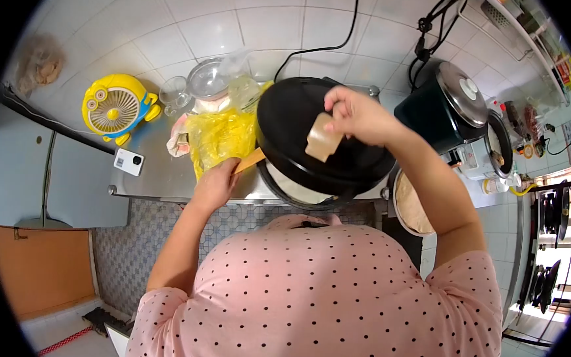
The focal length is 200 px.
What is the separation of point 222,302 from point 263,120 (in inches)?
11.00

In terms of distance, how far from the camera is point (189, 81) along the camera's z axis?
48.0cm

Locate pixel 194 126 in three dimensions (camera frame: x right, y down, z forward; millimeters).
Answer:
(-249, -143, 504)

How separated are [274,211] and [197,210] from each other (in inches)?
40.96

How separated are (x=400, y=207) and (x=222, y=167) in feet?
1.589

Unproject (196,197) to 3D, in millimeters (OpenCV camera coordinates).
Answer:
(-169, 35, 358)

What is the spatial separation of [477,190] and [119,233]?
240.6 cm

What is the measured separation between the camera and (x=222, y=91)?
1.576 ft

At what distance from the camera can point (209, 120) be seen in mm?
515

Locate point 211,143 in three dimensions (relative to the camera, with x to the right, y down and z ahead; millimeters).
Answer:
(-206, -99, 534)

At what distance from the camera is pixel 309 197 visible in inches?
20.05

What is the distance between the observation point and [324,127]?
30.4 centimetres

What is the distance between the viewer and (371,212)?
137.1 cm

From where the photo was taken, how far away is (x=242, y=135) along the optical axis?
0.543 meters

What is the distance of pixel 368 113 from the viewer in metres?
0.254

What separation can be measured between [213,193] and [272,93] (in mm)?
221

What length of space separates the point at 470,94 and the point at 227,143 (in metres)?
0.722

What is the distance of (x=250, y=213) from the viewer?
51.71 inches
